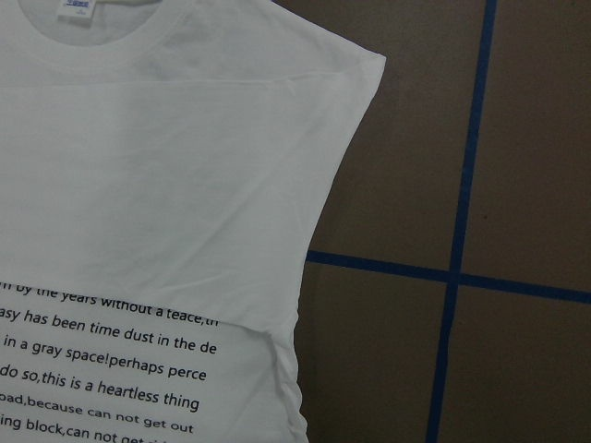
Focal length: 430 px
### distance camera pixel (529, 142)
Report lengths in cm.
Approximately 38.1 centimetres.

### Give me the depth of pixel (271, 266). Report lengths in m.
Approximately 0.364 metres.

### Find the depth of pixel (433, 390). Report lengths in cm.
Approximately 36.5 centimetres.

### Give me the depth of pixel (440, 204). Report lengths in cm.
Approximately 37.6 centimetres.

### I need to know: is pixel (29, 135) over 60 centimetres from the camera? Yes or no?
No.

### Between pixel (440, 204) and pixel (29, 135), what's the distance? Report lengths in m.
Approximately 0.362 metres.

